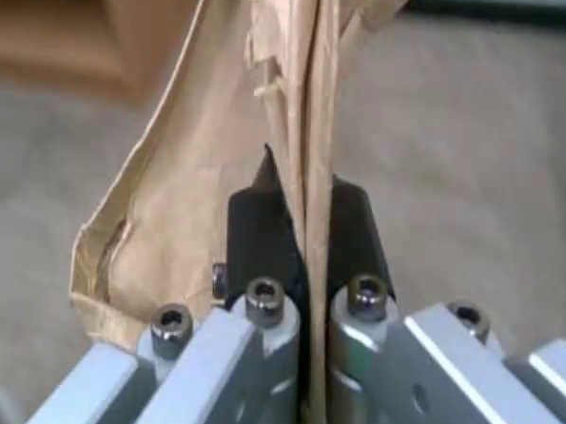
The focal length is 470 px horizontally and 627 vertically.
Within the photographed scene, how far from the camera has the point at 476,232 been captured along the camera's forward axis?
67.1 cm

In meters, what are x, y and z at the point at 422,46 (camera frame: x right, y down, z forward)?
(0.265, -0.239, 0.898)

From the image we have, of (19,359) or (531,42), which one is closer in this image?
(19,359)

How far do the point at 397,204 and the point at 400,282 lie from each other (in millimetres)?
106

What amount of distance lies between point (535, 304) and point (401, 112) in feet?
1.017

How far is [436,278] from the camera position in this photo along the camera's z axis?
2.083 feet

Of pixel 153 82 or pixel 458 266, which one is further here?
pixel 153 82

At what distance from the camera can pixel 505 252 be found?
25.72 inches

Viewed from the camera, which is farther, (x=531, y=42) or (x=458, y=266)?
(x=531, y=42)

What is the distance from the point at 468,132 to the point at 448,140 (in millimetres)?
37

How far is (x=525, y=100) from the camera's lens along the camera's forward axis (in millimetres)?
809

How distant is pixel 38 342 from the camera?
595mm

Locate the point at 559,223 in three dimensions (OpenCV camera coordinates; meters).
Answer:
(0.381, 0.011, 0.675)

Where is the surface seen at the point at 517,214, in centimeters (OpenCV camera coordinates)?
(32.9, 0.1, 68.5)

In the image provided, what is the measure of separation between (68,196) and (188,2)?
0.413 meters

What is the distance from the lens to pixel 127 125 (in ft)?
2.667

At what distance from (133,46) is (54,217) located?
256 mm

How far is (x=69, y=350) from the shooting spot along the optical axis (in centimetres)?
58.8

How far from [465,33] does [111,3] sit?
657 millimetres

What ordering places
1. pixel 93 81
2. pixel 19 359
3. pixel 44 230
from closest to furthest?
pixel 19 359
pixel 44 230
pixel 93 81

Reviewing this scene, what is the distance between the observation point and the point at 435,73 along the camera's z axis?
85.3cm

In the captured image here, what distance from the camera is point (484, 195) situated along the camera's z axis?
70.5 cm

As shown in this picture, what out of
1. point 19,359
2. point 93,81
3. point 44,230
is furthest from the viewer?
point 93,81
